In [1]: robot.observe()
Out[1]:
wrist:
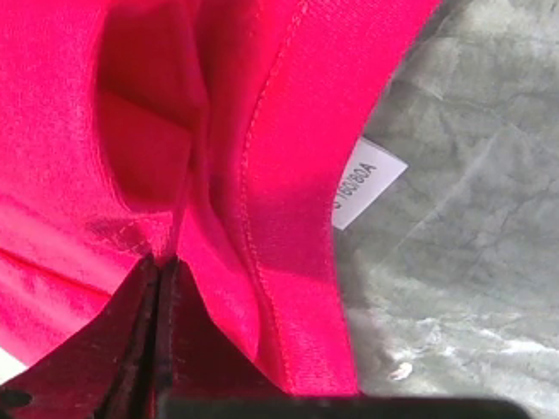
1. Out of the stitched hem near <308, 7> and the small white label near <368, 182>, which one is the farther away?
the small white label
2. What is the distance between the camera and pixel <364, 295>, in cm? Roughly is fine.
16 cm
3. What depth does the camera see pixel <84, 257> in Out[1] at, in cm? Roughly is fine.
17 cm
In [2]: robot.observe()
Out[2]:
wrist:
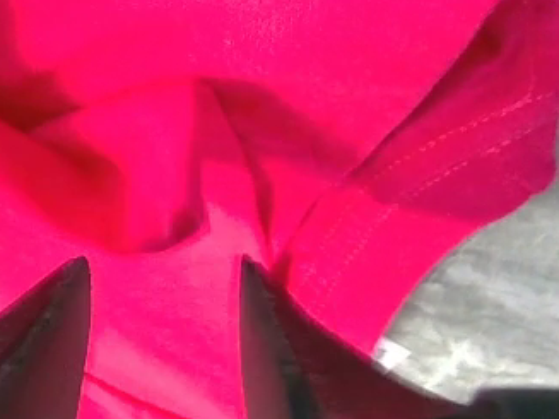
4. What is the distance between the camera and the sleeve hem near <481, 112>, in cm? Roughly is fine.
14 cm
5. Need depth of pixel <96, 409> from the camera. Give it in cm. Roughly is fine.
26 cm
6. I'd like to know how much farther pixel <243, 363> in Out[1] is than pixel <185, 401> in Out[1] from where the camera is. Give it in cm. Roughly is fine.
6 cm
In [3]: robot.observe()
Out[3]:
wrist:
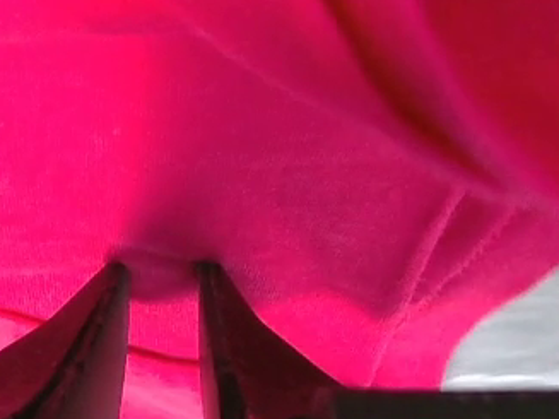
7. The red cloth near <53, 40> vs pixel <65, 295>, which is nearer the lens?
the red cloth near <53, 40>
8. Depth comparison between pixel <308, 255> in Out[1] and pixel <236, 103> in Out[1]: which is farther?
pixel <308, 255> in Out[1]
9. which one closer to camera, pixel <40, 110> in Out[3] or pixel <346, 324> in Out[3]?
pixel <40, 110> in Out[3]
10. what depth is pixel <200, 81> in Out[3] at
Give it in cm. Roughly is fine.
11 cm
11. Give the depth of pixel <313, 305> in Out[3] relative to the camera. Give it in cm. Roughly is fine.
16 cm
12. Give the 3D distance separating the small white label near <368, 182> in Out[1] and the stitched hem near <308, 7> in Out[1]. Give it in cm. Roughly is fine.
4 cm
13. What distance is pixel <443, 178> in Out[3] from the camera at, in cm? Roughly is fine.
13 cm
